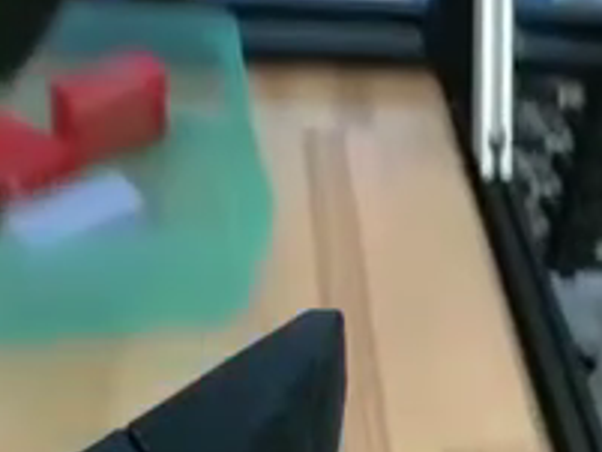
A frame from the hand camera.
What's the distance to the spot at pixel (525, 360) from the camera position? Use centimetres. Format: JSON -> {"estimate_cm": 48.1}
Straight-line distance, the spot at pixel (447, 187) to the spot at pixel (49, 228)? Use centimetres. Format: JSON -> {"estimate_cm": 23.1}
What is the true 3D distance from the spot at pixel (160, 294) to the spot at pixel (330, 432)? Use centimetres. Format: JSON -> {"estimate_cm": 36.1}
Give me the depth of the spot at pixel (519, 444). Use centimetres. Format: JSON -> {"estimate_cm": 43.5}
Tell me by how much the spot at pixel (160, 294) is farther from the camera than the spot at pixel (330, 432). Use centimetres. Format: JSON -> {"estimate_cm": 35.5}
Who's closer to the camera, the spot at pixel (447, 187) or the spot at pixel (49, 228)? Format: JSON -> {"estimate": "spot at pixel (49, 228)"}
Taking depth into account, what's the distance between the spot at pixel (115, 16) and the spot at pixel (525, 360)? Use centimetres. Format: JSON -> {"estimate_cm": 29.6}
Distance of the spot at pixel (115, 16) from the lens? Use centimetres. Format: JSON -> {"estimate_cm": 56.2}
